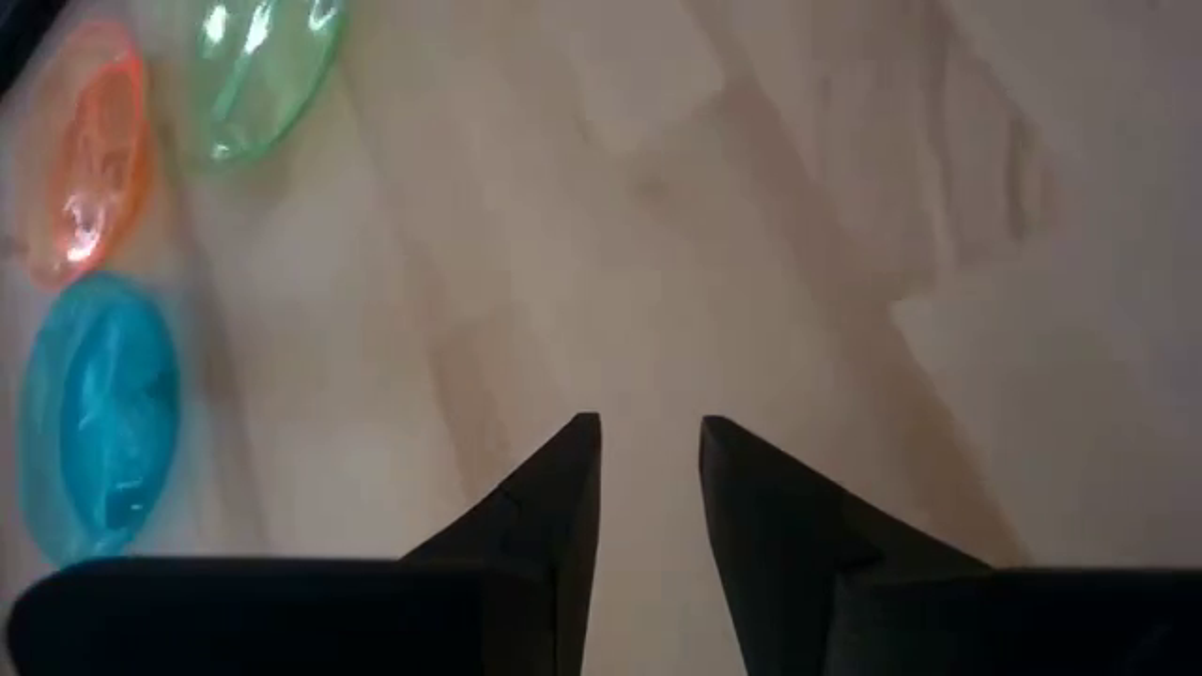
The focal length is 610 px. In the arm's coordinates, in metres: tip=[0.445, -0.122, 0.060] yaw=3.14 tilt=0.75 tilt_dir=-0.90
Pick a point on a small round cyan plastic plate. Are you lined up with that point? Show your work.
Small round cyan plastic plate: pixel (98, 423)
Spot straight below the gripper: (760, 458)
Error right in the image ≈ -0.330 m
Error up in the image ≈ 0.022 m
Image right, in the arm's axes = (cos(yaw), sin(yaw)) = (cos(3.14), sin(3.14)) = (-1.000, 0.002)
Image up, in the arm's axes = (-sin(yaw), cos(yaw)) = (-0.002, -1.000)
Move = error right · image right + error up · image up = -0.330 · (-1.000, 0.002) + 0.022 · (-0.002, -1.000) = (0.330, -0.023) m
Goal = tip + move = (0.445, -0.122) + (0.330, -0.023) = (0.775, -0.145) m
Length of the move = √(0.330² + (-0.023)²) = 0.331 m
Lined up (within 0.02 m)? 0.331 ≥ 0.02, so no
